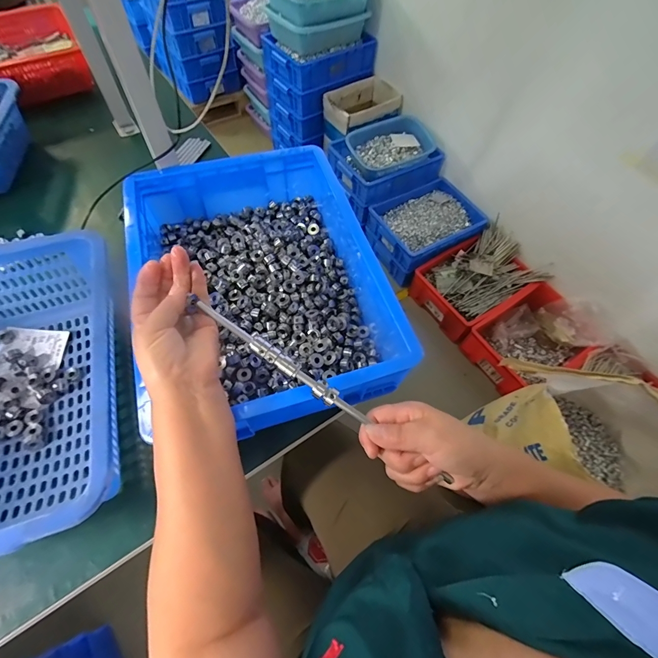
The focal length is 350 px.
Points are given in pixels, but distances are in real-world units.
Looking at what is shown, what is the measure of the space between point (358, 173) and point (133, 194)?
1.19 m

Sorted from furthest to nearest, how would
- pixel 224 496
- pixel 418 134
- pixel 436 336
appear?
pixel 418 134 > pixel 436 336 > pixel 224 496

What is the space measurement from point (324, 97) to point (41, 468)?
1.73m

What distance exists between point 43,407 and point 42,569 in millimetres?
184

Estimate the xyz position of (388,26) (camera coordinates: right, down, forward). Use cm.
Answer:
(25.8, -131.6, 151.7)

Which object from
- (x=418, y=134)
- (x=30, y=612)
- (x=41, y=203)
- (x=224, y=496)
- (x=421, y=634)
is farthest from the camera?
(x=418, y=134)

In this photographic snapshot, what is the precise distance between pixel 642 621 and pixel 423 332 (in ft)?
4.29

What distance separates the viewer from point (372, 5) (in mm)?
1505

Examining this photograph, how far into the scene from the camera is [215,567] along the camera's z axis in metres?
0.28

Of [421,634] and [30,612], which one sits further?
[30,612]

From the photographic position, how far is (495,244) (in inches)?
59.01

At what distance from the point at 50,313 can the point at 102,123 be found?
506 millimetres

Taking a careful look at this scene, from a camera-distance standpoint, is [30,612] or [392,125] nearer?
[30,612]

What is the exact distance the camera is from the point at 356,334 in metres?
0.50

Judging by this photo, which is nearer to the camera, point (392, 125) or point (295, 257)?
point (295, 257)

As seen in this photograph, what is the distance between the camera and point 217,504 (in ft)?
0.96

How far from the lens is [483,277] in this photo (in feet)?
4.52

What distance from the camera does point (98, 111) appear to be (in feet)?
2.59

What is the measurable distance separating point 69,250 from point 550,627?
586 mm

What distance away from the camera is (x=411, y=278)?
1.43 m

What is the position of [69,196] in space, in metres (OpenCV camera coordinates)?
(-0.500, -0.256, 0.673)

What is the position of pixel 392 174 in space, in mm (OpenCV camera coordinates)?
(274, -663, 1499)

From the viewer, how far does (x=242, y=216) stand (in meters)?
0.59
